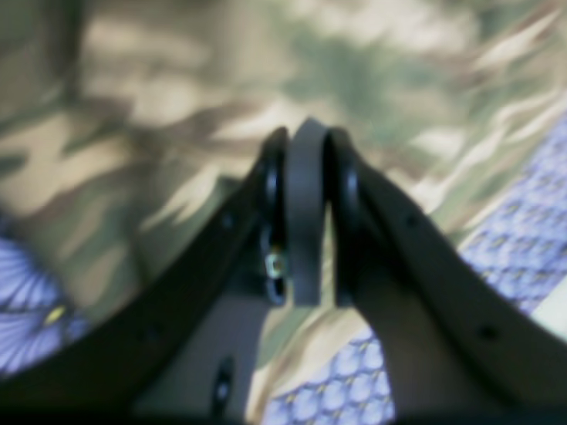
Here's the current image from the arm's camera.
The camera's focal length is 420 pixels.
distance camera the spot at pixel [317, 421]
Roughly 30.0 cm.

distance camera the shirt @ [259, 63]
Roughly 16.3 cm.

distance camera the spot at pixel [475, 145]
Roughly 24.5 cm.

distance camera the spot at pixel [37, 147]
Roughly 13.9 cm.

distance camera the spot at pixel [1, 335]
Roughly 16.1 cm.

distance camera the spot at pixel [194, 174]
Roughly 17.0 cm.

